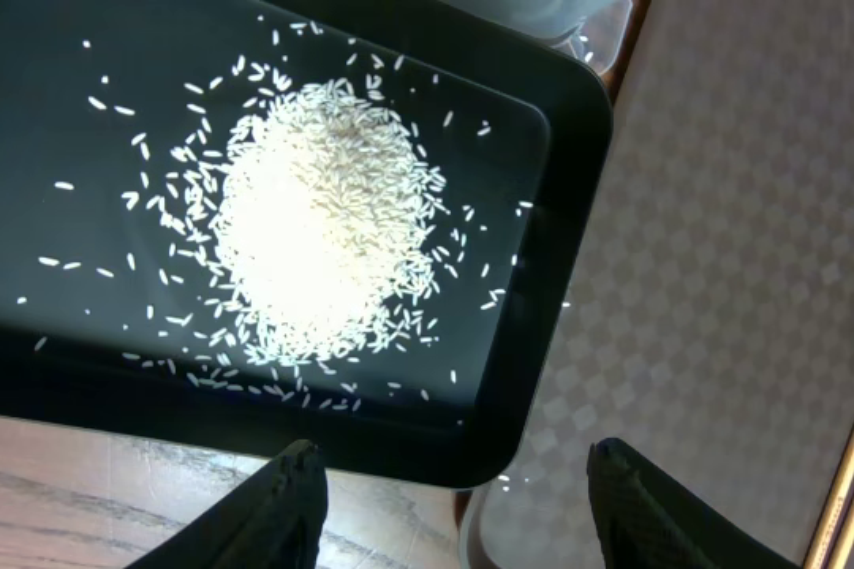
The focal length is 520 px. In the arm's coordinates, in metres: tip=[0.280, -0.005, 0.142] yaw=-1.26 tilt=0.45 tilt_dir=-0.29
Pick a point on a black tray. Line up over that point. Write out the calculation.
Black tray: pixel (29, 139)
Spot straight below the gripper: (366, 328)
Offset right in the picture ≈ -0.130 m
Offset up in the picture ≈ 0.079 m
Picture right, in the arm's axes = (cos(yaw), sin(yaw)) = (cos(-1.26), sin(-1.26)) = (0.306, -0.952)
Picture up, in the arm's axes = (-sin(yaw), cos(yaw)) = (0.952, 0.306)
Move = offset right × picture right + offset up × picture up = -0.130 × (0.306, -0.952) + 0.079 × (0.952, 0.306) = (0.035, 0.148) m
Goal = tip + move = (0.280, -0.005) + (0.035, 0.148) = (0.315, 0.143) m
Length of the move = √(0.035² + 0.148²) = 0.152 m
Lined up before moving (within 0.02 m)? 0.152 ≥ 0.02, so no
